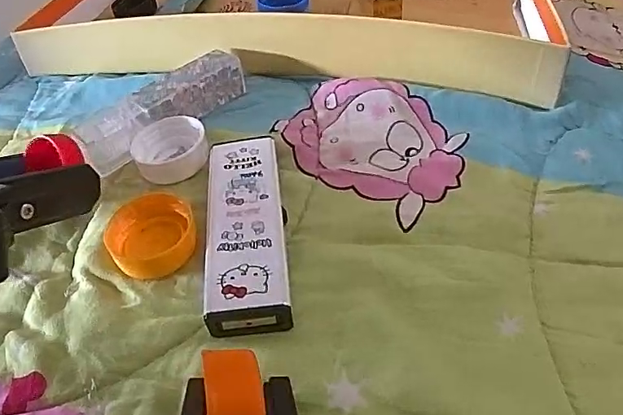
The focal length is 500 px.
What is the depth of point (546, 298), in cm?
13.4
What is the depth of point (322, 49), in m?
0.209
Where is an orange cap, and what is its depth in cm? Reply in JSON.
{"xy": [235, 412], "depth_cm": 9.8}
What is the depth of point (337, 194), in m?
0.174
